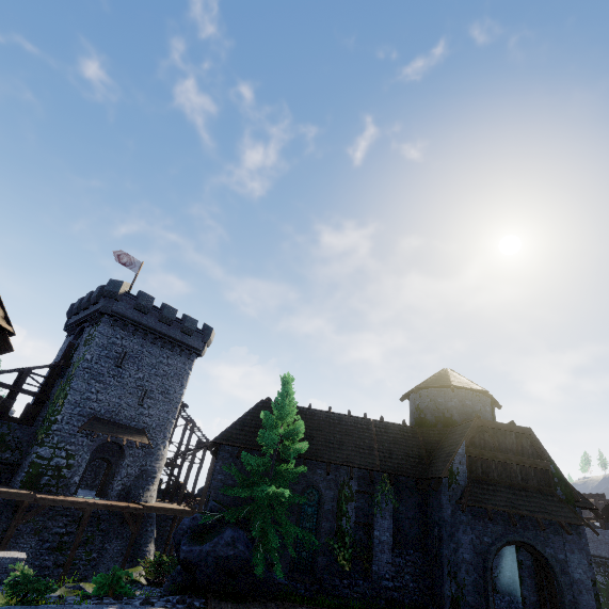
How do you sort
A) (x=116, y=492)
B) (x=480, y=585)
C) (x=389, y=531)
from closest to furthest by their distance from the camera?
1. (x=480, y=585)
2. (x=389, y=531)
3. (x=116, y=492)

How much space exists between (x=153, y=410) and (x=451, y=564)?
2648 cm

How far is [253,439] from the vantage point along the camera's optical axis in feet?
64.1

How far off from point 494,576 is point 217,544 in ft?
64.2

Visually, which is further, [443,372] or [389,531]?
[443,372]

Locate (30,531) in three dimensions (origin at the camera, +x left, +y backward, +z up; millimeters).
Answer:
(18578, -23056, -15512)

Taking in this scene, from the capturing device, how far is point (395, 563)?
17271 millimetres

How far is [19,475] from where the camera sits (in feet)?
80.6

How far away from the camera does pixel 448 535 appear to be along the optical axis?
624 inches

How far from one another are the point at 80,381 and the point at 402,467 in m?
25.4

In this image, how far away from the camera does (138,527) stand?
85.7ft

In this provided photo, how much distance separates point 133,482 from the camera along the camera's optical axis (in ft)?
95.1

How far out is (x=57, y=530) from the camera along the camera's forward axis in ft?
79.0

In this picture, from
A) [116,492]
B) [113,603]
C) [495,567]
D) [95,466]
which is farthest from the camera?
[95,466]

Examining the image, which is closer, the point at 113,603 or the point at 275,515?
the point at 113,603

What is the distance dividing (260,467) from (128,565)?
20.5 meters

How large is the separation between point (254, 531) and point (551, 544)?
1399 cm

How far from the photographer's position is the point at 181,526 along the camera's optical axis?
48.5 feet

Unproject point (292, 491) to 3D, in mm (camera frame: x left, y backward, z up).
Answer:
(649, -18652, -10351)

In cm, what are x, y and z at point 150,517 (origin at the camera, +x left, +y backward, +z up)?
(1303, -2882, -1824)

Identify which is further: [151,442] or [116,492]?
[151,442]

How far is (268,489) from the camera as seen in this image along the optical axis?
1447 centimetres

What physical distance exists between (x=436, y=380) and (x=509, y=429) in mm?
6195
